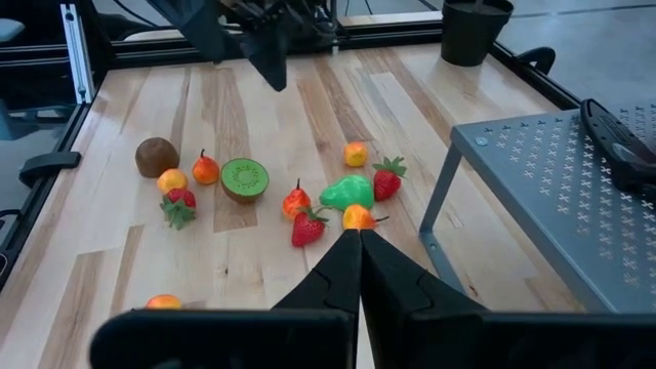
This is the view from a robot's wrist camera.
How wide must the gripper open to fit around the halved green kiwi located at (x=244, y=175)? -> 5.0 cm.
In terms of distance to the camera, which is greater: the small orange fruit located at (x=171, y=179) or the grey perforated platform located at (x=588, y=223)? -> The small orange fruit.
